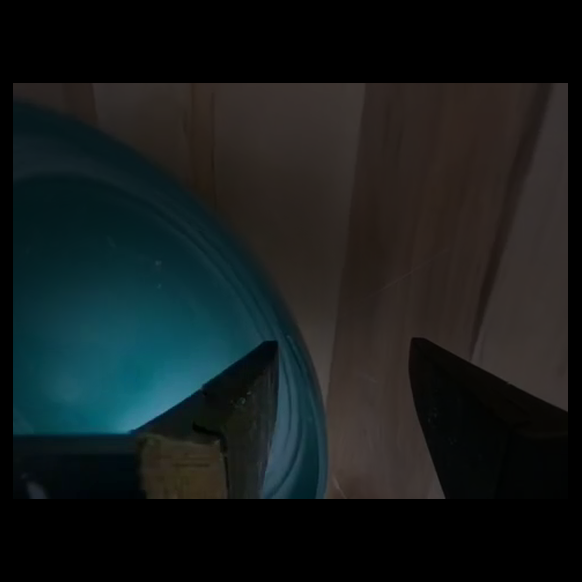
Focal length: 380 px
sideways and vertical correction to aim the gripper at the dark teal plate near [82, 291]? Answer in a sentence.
Lining up the fingers on the dark teal plate near [82, 291] means moving them 10.1 cm to the left and 0.4 cm up.
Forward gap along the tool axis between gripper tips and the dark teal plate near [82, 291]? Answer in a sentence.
In the gripper's forward direction, the gap from the tips to the dark teal plate near [82, 291] measures 4.2 cm.
